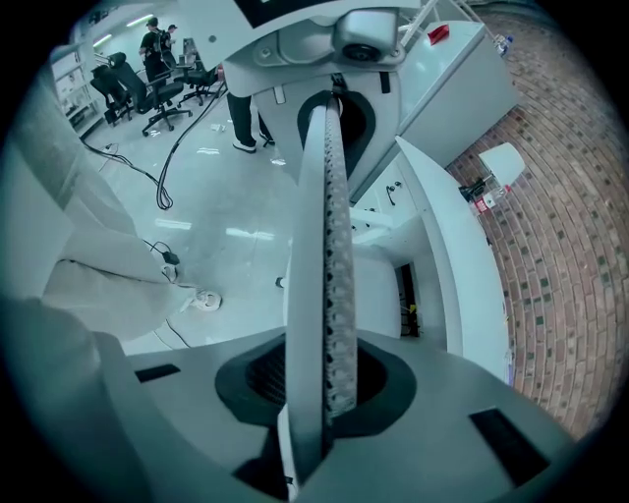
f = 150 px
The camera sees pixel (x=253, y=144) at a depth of 107.6 centimetres.
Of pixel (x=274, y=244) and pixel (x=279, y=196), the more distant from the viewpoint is pixel (x=279, y=196).
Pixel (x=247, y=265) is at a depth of 80.6 centimetres.
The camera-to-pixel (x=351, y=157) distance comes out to 10.6 centimetres.
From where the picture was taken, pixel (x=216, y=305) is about 66.8 centimetres away.
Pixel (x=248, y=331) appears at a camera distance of 69.6 centimetres.
